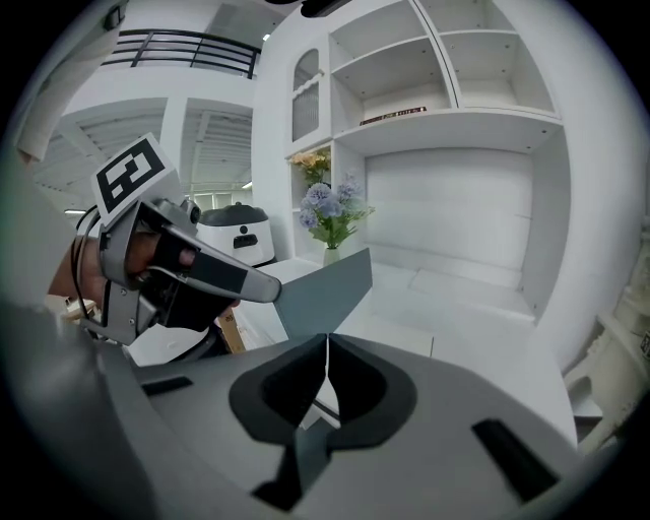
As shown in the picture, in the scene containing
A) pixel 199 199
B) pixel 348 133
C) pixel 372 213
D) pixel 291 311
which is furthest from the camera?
pixel 199 199

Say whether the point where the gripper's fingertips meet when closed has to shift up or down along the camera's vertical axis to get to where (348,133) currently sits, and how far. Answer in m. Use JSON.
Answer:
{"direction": "up", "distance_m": 0.482}

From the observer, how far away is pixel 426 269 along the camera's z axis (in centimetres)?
58.6

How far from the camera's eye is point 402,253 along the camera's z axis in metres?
0.643

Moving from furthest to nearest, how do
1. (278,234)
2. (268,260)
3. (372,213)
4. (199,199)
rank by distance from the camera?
(199,199) → (278,234) → (268,260) → (372,213)

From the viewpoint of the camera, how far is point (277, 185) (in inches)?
46.93

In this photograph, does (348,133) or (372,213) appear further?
(372,213)

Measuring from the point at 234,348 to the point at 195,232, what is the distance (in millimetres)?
976

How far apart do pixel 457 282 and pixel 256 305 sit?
26.19 inches

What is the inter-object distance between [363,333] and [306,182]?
2.339 ft

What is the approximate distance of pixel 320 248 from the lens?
92.3cm

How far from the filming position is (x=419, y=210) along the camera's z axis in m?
0.562

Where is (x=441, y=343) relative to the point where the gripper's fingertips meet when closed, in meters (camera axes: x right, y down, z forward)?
(0.228, 0.110, 0.131)

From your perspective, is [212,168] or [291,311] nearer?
[291,311]

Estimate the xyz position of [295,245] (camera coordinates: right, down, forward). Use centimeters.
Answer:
(-17.3, -7.9, 78.4)

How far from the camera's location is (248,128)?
1.937 metres

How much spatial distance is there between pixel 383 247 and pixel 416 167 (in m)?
0.383

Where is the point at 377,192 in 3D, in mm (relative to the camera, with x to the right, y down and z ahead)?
(230, -320, 666)

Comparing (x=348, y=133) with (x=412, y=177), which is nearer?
(x=348, y=133)

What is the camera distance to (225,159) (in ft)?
9.561

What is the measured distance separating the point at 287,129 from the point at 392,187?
0.573 m

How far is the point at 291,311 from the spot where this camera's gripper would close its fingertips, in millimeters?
52

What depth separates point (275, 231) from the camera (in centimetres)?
136.3

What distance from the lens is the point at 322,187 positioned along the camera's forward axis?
0.343 m

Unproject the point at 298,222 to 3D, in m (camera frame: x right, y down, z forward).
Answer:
(-0.156, -0.193, 0.768)

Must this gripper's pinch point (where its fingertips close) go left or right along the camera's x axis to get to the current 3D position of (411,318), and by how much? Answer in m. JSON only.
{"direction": "right", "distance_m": 0.204}

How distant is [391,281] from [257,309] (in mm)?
439
